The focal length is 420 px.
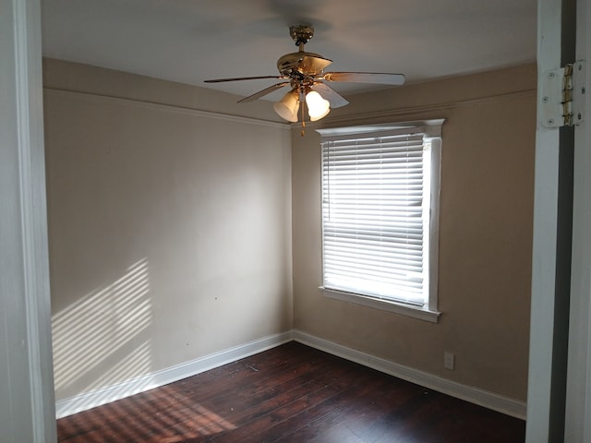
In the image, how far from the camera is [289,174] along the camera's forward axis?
14.6ft

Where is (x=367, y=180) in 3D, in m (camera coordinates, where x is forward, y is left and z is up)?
(3.75, -0.65, 0.37)

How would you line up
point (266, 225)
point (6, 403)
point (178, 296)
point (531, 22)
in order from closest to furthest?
point (6, 403)
point (531, 22)
point (178, 296)
point (266, 225)

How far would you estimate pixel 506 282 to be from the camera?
303 centimetres

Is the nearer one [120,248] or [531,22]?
[531,22]

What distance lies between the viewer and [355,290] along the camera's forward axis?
3.95m

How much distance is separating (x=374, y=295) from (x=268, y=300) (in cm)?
114

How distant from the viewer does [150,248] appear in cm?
341

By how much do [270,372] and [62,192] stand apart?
2.24 m

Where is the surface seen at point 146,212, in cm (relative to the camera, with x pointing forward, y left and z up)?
(338, 120, 7)

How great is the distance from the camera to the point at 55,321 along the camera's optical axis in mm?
2957

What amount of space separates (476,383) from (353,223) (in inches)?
64.4

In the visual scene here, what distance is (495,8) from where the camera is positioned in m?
2.02

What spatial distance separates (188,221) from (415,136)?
6.65ft

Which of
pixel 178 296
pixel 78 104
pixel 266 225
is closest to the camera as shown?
pixel 78 104

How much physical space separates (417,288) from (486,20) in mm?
2067

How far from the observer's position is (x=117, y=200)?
126 inches

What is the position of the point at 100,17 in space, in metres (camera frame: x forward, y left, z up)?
(2.15, 1.00, 1.04)

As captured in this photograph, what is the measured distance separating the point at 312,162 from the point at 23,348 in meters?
3.78

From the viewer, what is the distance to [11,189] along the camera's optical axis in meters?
0.57

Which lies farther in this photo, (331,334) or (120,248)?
(331,334)

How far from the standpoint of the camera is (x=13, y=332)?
58 centimetres

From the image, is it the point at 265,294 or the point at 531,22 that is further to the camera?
the point at 265,294
